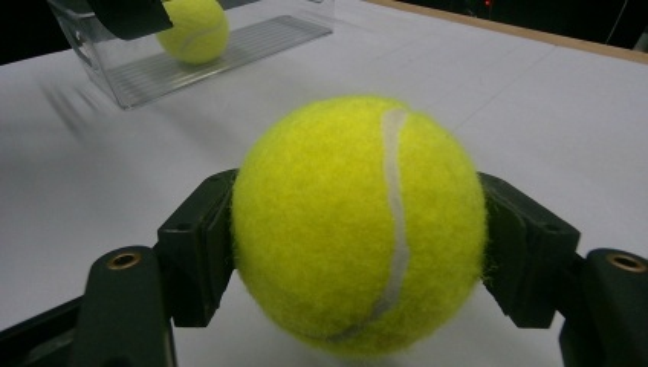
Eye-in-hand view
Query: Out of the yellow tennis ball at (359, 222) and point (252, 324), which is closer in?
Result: the yellow tennis ball at (359, 222)
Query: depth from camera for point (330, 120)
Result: 0.061 metres
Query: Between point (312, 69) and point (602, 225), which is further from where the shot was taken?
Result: point (312, 69)
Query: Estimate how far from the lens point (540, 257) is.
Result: 0.061 metres
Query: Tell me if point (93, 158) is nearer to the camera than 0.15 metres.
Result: no
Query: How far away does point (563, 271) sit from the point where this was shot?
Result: 0.061 metres
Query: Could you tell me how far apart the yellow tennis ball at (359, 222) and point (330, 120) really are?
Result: 0.020 metres
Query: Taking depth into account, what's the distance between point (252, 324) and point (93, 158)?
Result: 0.169 metres
